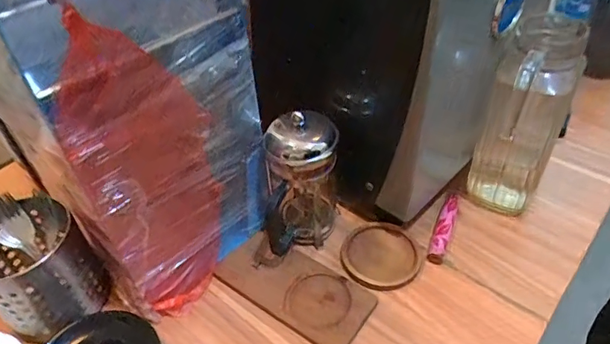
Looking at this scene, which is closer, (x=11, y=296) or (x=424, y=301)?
(x=11, y=296)

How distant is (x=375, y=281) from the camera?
1.897ft

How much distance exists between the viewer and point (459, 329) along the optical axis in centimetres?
53.7

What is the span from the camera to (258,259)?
2.001ft

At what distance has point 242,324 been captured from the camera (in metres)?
0.557

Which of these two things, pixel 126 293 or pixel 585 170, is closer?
pixel 126 293

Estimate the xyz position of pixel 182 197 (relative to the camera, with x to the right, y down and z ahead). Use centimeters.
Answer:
(-13.7, 2.8, 52.1)

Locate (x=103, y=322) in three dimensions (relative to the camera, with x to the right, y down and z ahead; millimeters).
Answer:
(-221, 165, 511)

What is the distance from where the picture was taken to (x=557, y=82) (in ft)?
1.651

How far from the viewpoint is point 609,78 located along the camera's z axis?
0.902 meters

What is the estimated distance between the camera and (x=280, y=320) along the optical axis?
555 mm

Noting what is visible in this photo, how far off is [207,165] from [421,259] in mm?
296

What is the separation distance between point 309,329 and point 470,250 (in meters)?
0.232

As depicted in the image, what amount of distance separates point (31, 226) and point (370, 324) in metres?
0.416

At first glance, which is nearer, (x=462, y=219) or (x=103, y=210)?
(x=103, y=210)

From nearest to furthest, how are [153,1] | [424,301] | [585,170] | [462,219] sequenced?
[153,1]
[424,301]
[462,219]
[585,170]

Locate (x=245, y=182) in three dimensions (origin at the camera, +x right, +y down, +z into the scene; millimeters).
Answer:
(-74, 13, 584)

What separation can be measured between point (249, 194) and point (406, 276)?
223 mm

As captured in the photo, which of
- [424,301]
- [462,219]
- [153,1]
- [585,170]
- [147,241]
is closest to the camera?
[153,1]

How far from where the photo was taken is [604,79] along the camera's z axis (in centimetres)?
90.0

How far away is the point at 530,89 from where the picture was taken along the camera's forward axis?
490 millimetres

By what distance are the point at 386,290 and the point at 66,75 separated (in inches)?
16.48

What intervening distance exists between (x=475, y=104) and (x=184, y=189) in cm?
41.9
